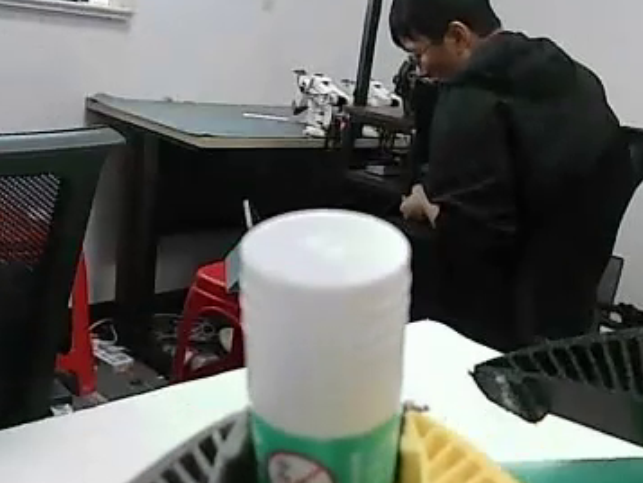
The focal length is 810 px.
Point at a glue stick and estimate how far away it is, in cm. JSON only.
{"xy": [325, 273], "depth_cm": 9.7}
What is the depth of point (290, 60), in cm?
292.0
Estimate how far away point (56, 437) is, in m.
0.522
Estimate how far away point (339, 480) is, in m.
0.111
